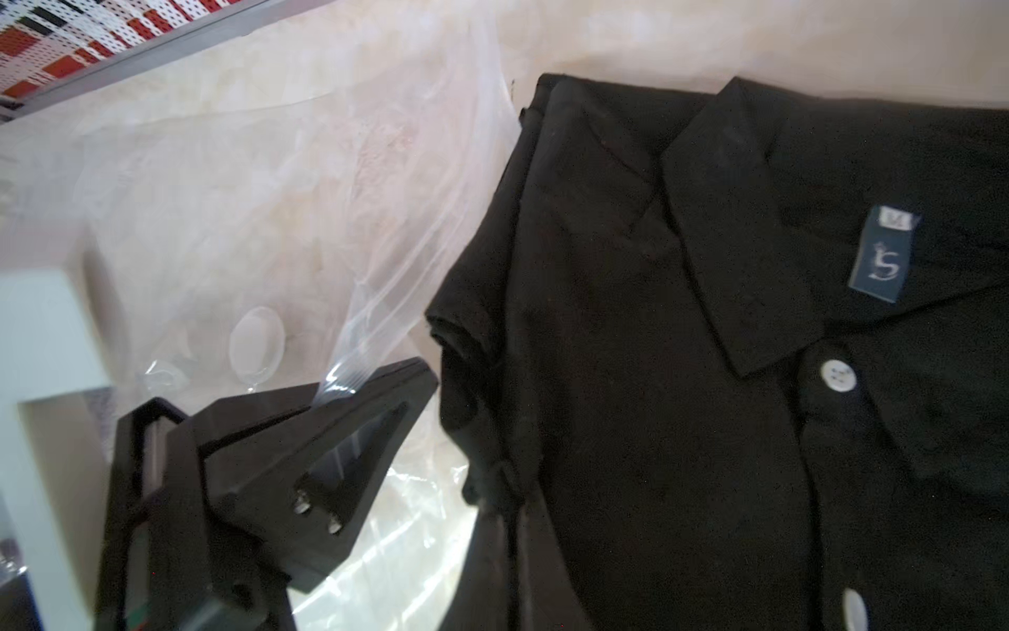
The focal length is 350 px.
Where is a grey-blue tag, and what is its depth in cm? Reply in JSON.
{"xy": [884, 246], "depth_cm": 13.4}
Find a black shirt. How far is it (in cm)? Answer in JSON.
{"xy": [646, 314], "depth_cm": 14.9}
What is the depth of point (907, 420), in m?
0.115
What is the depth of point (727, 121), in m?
0.161
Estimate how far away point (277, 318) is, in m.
0.284
